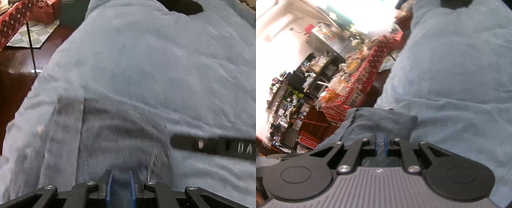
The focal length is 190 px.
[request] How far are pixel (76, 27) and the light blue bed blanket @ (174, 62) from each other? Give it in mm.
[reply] ~1506 mm.
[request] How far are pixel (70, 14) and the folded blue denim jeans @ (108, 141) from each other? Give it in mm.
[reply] ~1747 mm.
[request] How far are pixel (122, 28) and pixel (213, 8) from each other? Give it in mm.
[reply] ~789 mm.
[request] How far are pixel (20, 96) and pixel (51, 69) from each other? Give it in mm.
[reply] ~991 mm.
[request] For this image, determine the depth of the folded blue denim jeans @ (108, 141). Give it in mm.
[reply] ~210 mm.
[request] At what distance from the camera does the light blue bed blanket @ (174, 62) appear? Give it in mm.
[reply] ~517 mm.
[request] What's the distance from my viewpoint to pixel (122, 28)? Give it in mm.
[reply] ~597 mm.
